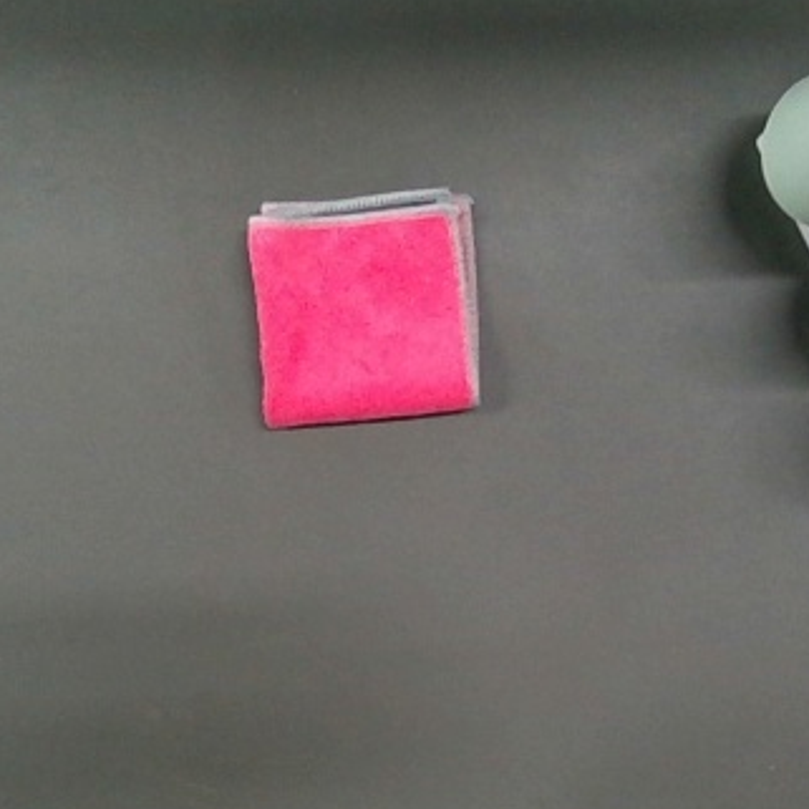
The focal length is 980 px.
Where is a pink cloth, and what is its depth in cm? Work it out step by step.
Pixel: (366, 311)
Opposite edges: (258, 318), (476, 298)
Span in the image = sqrt((476 - 258)^2 + (318 - 298)^2) = 219 px
Actual span: about 12.1 cm
Distance from the camera = focal length * actual span / span in the image = 980 * 12.1 / 219 = 54.1 cm
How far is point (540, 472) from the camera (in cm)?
57.0
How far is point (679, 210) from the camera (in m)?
0.542
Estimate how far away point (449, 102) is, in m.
0.534
